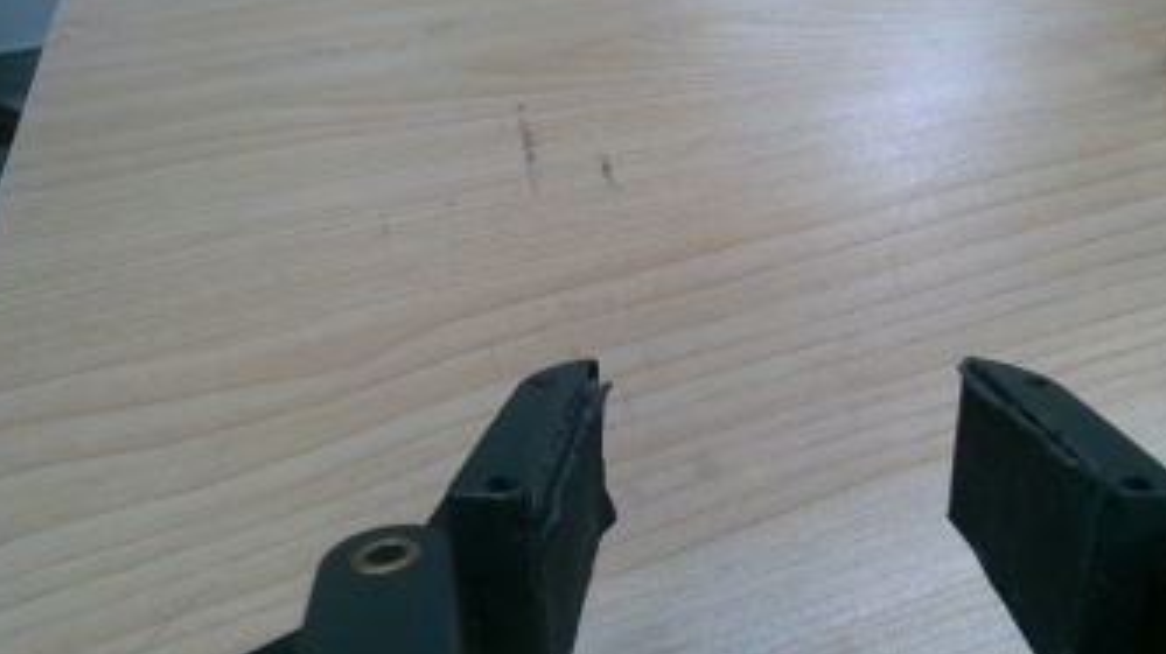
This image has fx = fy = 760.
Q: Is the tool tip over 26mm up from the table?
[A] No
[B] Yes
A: B
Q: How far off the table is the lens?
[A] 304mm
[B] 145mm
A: B
